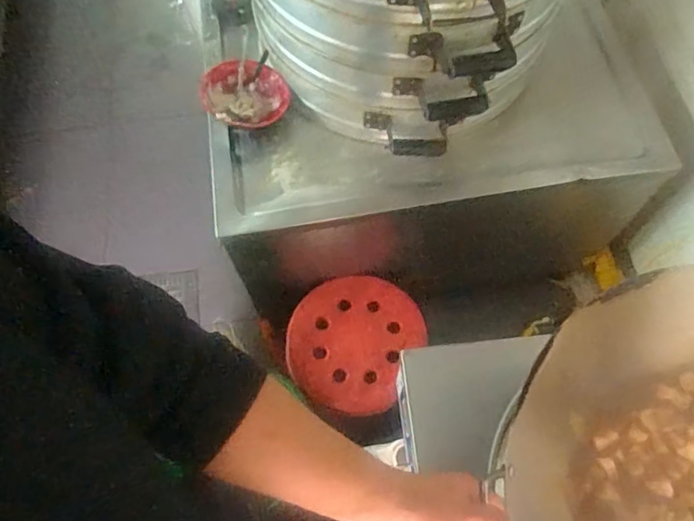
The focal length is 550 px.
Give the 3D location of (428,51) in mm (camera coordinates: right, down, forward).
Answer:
(133, -339, 890)

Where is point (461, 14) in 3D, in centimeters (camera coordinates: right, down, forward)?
(17.4, -37.6, 83.5)

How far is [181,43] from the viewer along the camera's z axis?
2054mm

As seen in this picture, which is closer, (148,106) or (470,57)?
(470,57)

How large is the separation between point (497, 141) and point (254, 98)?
0.508 metres

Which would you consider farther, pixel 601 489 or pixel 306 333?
pixel 306 333

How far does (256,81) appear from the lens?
3.815 ft

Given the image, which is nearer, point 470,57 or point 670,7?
point 470,57

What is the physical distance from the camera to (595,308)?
1.957 ft

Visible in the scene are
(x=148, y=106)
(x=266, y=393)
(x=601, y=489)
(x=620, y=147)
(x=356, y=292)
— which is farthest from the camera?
(x=148, y=106)

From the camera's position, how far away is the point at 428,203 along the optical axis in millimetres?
1057

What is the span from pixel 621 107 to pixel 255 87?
2.502ft

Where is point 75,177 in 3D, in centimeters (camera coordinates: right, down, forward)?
(-89.9, -27.4, 185.9)

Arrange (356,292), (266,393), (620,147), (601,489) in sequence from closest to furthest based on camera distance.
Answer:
(266,393)
(601,489)
(620,147)
(356,292)

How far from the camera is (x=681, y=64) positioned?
1.126 m

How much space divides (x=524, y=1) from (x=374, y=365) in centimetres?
75.0

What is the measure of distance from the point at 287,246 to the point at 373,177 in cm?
21.8

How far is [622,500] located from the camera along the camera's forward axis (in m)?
0.605

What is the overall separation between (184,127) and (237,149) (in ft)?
2.292

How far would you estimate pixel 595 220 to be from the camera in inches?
50.02

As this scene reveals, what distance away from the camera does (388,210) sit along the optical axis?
104.9cm

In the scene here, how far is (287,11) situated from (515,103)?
1.649 ft

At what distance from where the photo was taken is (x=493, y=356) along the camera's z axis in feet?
2.522
